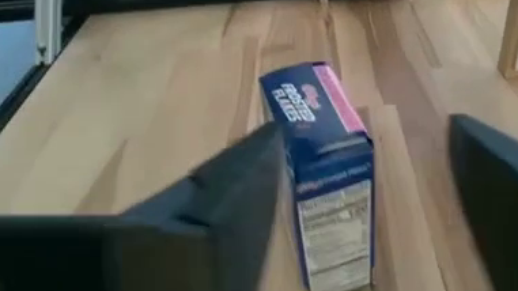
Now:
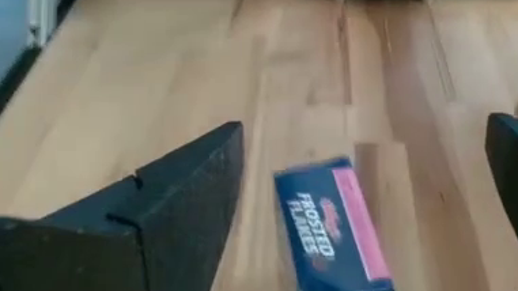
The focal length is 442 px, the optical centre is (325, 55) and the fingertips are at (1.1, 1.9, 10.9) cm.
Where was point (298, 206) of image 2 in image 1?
[281, 92]
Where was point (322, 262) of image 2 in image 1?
[305, 123]
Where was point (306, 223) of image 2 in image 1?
[289, 103]
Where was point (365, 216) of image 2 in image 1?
[341, 93]
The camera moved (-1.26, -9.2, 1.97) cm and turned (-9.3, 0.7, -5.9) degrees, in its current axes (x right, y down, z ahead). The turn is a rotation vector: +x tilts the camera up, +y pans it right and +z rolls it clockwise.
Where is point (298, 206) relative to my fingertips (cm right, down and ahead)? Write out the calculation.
In image 1: (281, 92)
Lens distortion: small
Without the rotation = (281, 92) rotated by (9.3, -0.7, 5.9) degrees = (276, 15)
Shift in y = 15 - 206 = -191 px
Pixels from centre = 15 - 55 = -40 px
Depth = (focal length × move down - pixels from centre × move ahead) / shift = (442 × (-9.2) - (-40) × 1.97) / (-191) = (-4066.4 - (-78.8)) / (-191) = -3987.6 / (-191) = 20.9 cm
Right of the camera = (x - centre x) × depth / focal length = (298 - 325) × 20.9 / 442 = -1.3 cm
Down from the camera = (y - centre y) × depth / focal length = (206 - 55) × 20.9 / 442 = 7.1 cm
From the fingertips = (right, down, depth) - fingertips = (-1.3, 7.1, 20.9) - (1.1, 1.9, 10.9) = (-2.4, 5.2, 10.0) cm
Would the fingertips close on that exact spot? no
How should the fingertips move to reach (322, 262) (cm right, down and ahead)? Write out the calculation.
In image 1: (305, 123)
Lens distortion: small
Without the rotation = (305, 123) rotated by (9.3, -0.7, 5.9) degrees = (297, 48)
Shift in y = 48 - 262 = -214 px
Pixels from centre = 48 - 55 = -7 px
Depth = (focal length × move down - pixels from centre × move ahead) / shift = (442 × (-9.2) - (-7) × 1.97) / (-214) = (-4066.4 - (-13.79)) / (-214) = -4052.61 / (-214) = 18.9 cm
Right of the camera = (x - centre x) × depth / focal length = (322 - 325) × 18.9 / 442 = -0.1 cm
Down from the camera = (y - centre y) × depth / focal length = (262 - 55) × 18.9 / 442 = 8.9 cm
From the fingertips = (right, down, depth) - fingertips = (-0.1, 8.9, 18.9) - (1.1, 1.9, 10.9) = (-1.2, 7.0, 8.0) cm
Would the fingertips close on that exact spot? no
